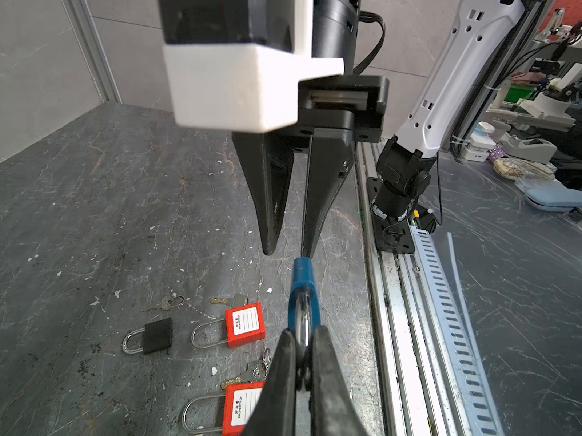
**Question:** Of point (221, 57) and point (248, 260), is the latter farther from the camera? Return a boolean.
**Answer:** true

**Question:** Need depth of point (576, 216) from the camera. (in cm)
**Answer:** 53.6 centimeters

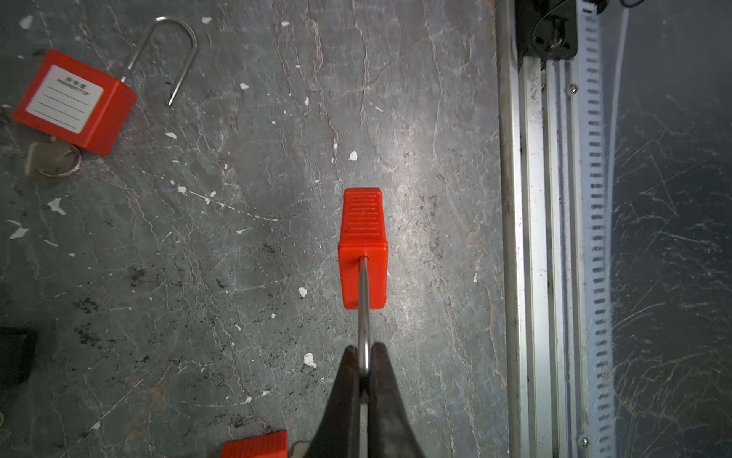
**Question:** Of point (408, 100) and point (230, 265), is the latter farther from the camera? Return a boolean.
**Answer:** false

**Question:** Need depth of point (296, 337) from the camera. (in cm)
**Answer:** 20.4 centimeters

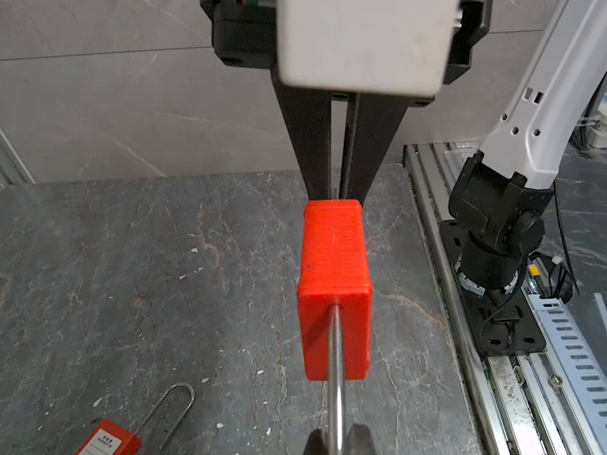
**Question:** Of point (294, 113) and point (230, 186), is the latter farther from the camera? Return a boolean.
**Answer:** true

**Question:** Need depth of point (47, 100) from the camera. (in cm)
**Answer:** 68.8 centimeters

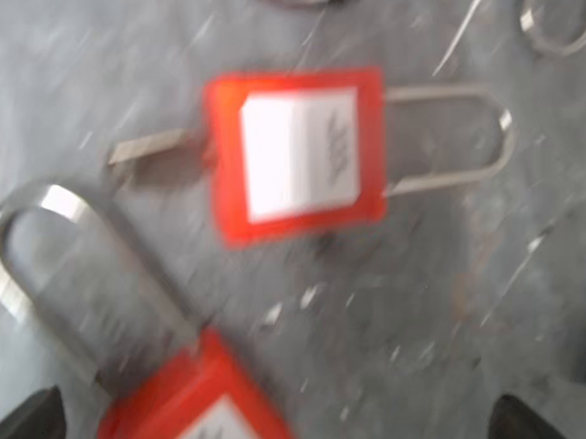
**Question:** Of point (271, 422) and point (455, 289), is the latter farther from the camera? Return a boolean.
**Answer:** true

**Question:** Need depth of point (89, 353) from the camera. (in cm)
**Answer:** 12.1 centimeters

